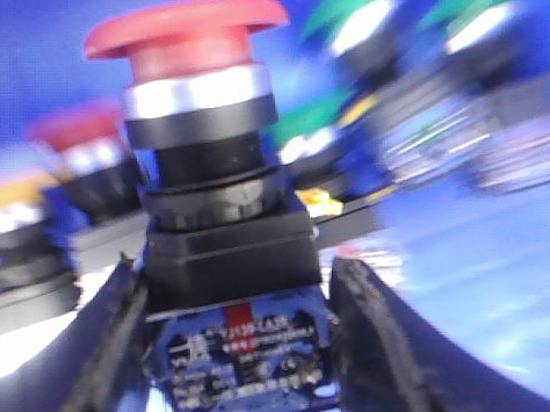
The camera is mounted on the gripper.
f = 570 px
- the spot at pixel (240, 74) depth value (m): 0.103
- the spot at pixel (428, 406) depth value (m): 0.074
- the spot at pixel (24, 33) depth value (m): 0.214
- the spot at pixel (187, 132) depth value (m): 0.102
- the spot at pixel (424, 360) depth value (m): 0.081
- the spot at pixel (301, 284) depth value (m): 0.111
